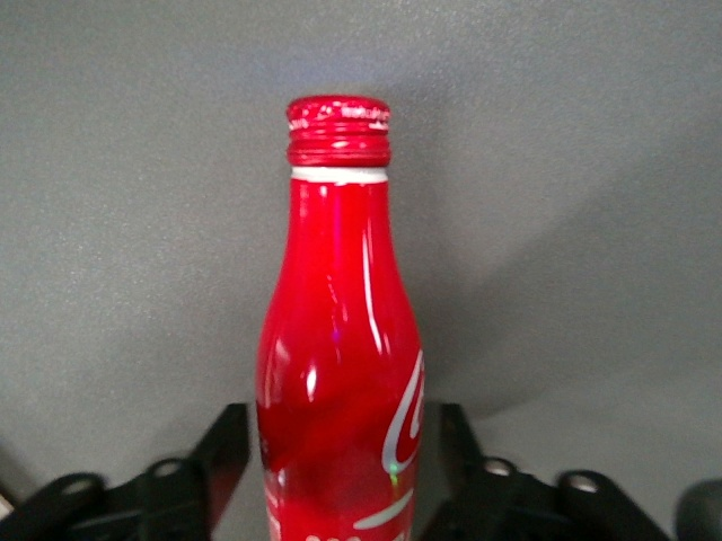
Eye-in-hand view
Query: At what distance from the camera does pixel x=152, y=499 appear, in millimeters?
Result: 90 mm.
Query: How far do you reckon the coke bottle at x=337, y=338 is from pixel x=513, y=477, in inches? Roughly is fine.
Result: 2 in.
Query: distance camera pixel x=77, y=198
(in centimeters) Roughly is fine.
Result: 15 cm.
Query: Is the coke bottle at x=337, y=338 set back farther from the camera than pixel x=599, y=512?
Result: Yes.
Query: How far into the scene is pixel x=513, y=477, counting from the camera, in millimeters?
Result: 97 mm.
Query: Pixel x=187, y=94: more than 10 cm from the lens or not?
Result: Yes.
